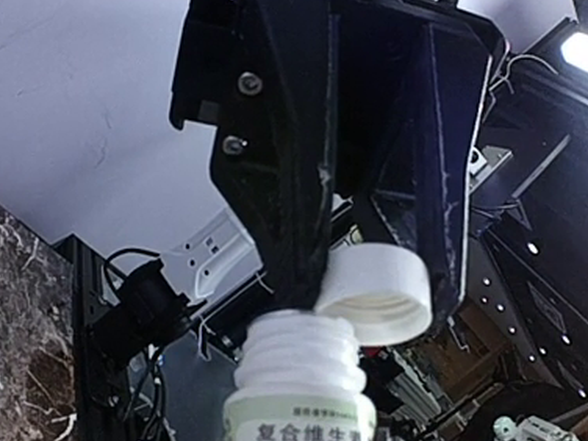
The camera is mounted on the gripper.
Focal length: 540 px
Input: How wide is the white cap @ [377, 290] from the gripper's point of view?
Output: about 2 cm
Input: Can you tell how far the white pill bottle @ [297, 418] is from the camera?
Output: about 8 cm
